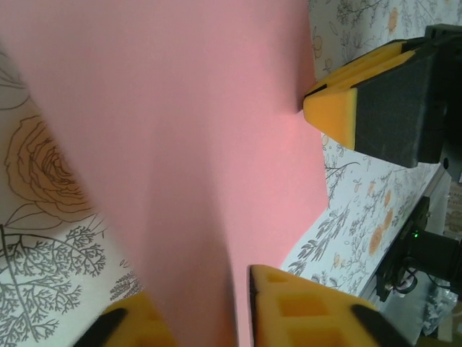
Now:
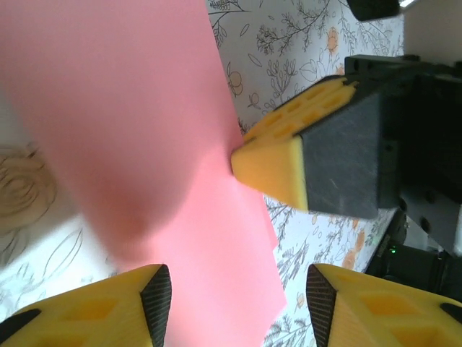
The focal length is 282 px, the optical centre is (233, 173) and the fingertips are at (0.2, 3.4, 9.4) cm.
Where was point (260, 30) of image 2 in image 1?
[341, 1]
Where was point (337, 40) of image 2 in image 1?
[396, 20]
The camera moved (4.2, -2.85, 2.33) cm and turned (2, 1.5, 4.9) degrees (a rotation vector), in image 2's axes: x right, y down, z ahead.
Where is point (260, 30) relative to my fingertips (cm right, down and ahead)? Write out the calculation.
Match in image 1: (341, 1)
Lens distortion: small
Without the rotation = (341, 1) rotated by (-2, -1.5, -4.9) degrees = (316, 8)
Shift in x = 316 - 260 = 56 px
Pixels from centre = 316 - 233 = 83 px
Depth = (focal length · move right - pixels from centre · move ahead) / shift = (282 · 4.2 - 83 · 2.33) / 56 = (1184.4 - 193.39) / 56 = 991.01 / 56 = 17.7 cm
Right of the camera = (x - centre x) · depth / focal length = (260 - 233) · 17.7 / 282 = 1.7 cm
Down from the camera = (y - centre y) · depth / focal length = (30 - 173) · 17.7 / 282 = -9.0 cm
Offset = (right, down, depth) - fingertips = (1.7, -9.0, 17.7) - (0.2, 3.4, 9.4) = (1.5, -12.4, 8.3) cm
Is that point where the fingertips would close? no
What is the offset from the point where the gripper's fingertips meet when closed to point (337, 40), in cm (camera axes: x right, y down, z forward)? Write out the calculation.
Match in image 1: (396, 20)
Lens distortion: small
Without the rotation = (396, 20) rotated by (-2, -1.5, -4.9) degrees = (371, 22)
Shift in x = 371 - 337 = 34 px
Pixels from centre = 371 - 233 = 138 px
Depth = (focal length · move right - pixels from centre · move ahead) / shift = (282 · 4.2 - 138 · 2.33) / 34 = (1184.4 - 321.54) / 34 = 862.86 / 34 = 25.4 cm
Right of the camera ≈ 9.5 cm
Down from the camera ≈ -12.2 cm
Offset = (right, down, depth) - fingertips = (9.5, -12.2, 25.4) - (0.2, 3.4, 9.4) = (9.3, -15.6, 16.0) cm
Is that point where the fingertips would close? no
